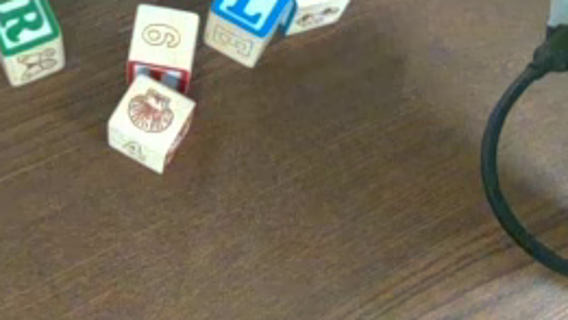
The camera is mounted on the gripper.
### Which direction, right or left, would a robot push the pale block located at 149,125 to get it to the blue block located at 251,5?
right

### which way does the blue block located at 251,5 move in the image to get to the pale block located at 149,125, up or down?
down

### With the gripper fingers opening to 1 cm, is the pale block located at 149,125 narrow enough to fit between them?
no

